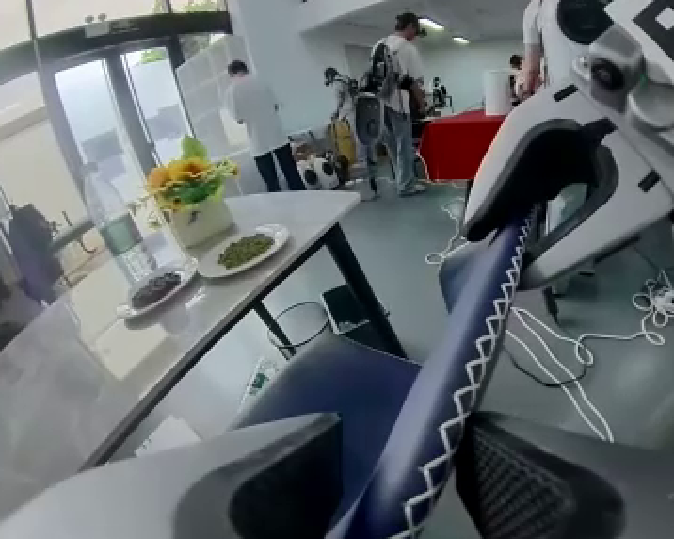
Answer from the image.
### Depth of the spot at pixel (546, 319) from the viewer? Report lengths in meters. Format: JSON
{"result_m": 1.00}

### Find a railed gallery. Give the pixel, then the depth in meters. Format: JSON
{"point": null, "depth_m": null}

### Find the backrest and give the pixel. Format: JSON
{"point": [452, 372]}

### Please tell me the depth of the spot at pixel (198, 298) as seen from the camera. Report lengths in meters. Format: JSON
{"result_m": 0.39}

